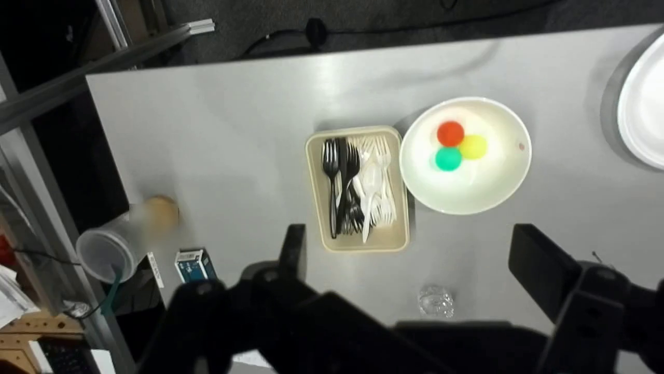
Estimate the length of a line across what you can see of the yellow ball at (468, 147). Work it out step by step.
Real size ≈ 4.1 cm
Opposite edges: (458, 147), (486, 147)
Apparent size = 486 - 458 = 28 px
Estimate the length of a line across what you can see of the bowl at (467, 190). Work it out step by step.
Real size ≈ 18.0 cm
Opposite edges: (399, 156), (531, 156)
Apparent size = 531 - 399 = 132 px
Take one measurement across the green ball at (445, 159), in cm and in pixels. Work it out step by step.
Real size ≈ 3.8 cm
Opposite edges: (435, 159), (461, 159)
Apparent size = 461 - 435 = 26 px
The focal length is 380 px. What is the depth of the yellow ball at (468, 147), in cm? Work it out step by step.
Distance = focal length × real size / apparent size = 380 × 4.1 / 28 = 55.6 cm
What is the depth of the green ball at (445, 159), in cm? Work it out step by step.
Distance = focal length × real size / apparent size = 380 × 3.8 / 26 = 55.5 cm
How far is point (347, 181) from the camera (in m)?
0.641
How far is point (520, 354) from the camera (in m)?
0.087
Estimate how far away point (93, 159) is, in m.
1.561
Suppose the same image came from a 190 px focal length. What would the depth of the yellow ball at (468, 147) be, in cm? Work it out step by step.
Distance = focal length × real size / apparent size = 190 × 4.1 / 28 = 27.8 cm
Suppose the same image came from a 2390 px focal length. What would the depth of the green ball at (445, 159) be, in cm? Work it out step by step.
Distance = focal length × real size / apparent size = 2390 × 3.8 / 26 = 349.3 cm
